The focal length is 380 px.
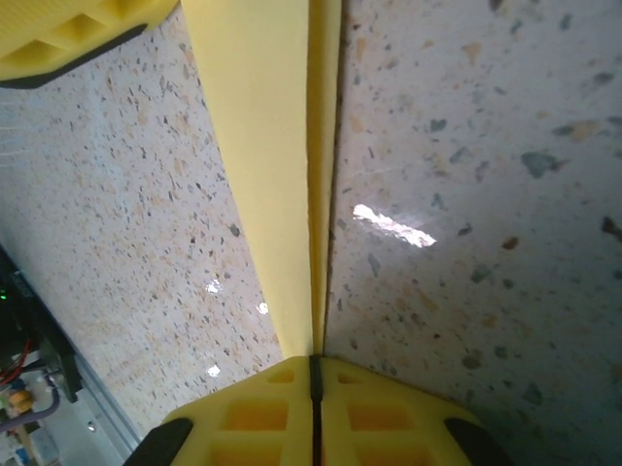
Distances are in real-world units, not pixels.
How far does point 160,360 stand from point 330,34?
0.156 m

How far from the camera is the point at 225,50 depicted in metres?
0.078

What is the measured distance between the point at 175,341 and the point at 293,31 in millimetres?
126

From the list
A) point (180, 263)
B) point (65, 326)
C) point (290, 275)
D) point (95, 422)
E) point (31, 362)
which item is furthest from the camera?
point (31, 362)

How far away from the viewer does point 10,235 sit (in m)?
0.333

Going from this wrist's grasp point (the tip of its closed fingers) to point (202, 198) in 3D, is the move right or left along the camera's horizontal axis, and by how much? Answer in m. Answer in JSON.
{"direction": "left", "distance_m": 0.032}

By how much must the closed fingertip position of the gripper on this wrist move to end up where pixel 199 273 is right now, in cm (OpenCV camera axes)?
(-3.7, -2.3, 2.7)

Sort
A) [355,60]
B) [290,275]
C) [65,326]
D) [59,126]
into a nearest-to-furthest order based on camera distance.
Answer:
[355,60] → [290,275] → [59,126] → [65,326]

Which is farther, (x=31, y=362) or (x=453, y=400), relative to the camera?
(x=31, y=362)

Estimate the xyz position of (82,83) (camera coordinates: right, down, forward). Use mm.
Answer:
(-82, -55, 134)

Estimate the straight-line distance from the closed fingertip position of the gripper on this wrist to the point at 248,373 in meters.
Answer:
0.035

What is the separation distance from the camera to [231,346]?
4.73 inches

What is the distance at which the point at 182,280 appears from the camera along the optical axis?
5.08 inches

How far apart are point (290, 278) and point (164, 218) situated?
0.059 m

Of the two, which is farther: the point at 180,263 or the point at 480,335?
the point at 180,263

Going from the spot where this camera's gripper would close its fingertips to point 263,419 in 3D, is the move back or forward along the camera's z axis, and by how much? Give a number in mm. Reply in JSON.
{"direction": "back", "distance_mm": 23}

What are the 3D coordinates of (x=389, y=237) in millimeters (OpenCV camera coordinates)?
(14, 0, 68)

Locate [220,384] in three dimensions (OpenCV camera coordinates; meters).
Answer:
(-0.033, 0.053, 0.135)

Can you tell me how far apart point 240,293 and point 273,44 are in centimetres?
6.5

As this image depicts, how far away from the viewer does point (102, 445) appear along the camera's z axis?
1.097ft

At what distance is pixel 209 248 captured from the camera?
0.363 ft

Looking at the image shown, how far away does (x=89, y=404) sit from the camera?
0.316 m

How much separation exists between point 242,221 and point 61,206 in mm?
156

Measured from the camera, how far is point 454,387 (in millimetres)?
69

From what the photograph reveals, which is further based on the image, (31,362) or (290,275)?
(31,362)

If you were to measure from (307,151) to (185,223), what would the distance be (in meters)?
0.059

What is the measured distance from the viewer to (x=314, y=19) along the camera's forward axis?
6.2 centimetres
